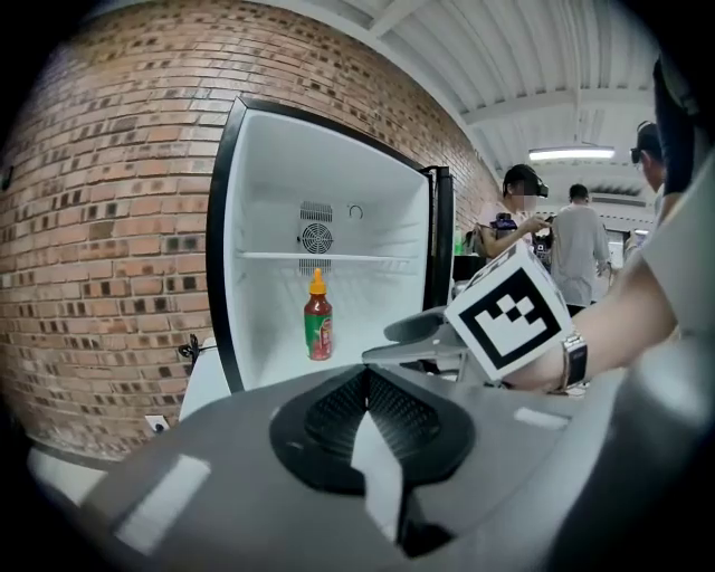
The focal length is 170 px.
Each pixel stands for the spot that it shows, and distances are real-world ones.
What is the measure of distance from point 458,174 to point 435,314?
162.8 cm

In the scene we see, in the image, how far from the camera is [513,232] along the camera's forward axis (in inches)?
28.89

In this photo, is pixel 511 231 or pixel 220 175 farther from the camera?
pixel 511 231

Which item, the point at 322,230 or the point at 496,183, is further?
the point at 496,183

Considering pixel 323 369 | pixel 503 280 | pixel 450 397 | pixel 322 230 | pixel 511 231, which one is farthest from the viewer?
pixel 511 231

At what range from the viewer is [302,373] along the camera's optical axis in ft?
0.888

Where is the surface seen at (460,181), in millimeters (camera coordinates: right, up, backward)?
(896, 913, -1269)

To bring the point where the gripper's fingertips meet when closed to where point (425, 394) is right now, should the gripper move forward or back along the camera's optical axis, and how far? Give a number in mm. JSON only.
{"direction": "back", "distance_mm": 44}

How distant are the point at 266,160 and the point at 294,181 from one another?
0.101 meters

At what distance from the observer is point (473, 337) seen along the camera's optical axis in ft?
0.335

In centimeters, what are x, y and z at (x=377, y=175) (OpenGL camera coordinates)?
(3.4, 23.7, -33.9)

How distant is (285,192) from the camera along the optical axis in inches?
14.41

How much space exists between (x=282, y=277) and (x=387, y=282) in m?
0.279

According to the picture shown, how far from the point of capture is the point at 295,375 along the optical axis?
263mm

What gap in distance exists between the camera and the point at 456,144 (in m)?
1.194

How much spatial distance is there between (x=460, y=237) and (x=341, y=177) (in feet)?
2.909

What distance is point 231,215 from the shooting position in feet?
0.530

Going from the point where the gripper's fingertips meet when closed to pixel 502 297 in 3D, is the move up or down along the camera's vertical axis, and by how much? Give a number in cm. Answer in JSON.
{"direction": "up", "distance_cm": 4.3}

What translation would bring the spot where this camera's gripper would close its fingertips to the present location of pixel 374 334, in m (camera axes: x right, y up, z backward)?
(0.027, -0.090, -0.338)

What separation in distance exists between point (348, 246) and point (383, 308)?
211 mm

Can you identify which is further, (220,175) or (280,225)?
(280,225)

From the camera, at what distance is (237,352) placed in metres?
0.182

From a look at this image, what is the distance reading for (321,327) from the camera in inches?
11.83

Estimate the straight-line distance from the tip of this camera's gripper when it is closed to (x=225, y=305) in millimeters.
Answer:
183

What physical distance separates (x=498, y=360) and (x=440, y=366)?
0.172ft

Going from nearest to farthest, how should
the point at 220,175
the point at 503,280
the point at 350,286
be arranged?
the point at 503,280 < the point at 220,175 < the point at 350,286

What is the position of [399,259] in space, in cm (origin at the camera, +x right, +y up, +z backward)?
(8.5, 5.1, -37.6)
